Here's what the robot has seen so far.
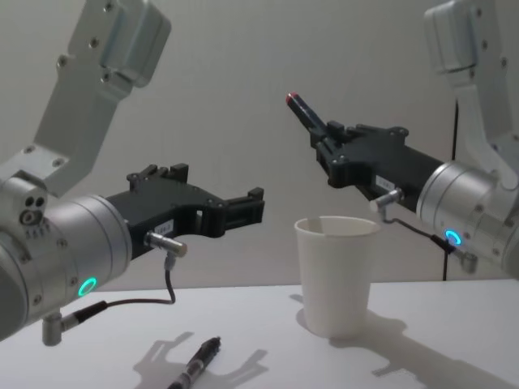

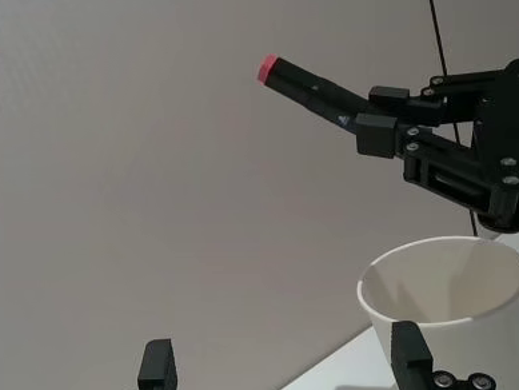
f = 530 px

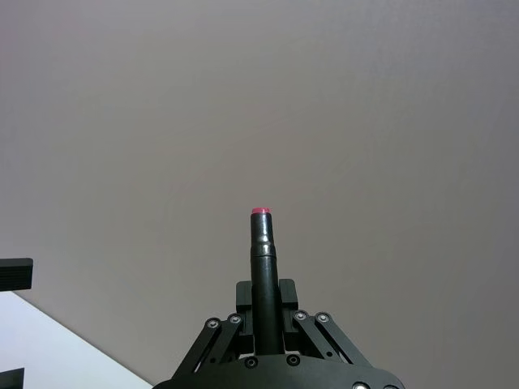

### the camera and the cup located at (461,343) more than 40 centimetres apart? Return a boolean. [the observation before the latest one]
false

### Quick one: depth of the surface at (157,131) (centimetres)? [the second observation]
33.0 centimetres

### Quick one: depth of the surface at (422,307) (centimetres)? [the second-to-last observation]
32.1 centimetres

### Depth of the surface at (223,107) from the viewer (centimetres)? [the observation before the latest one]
35.0 centimetres

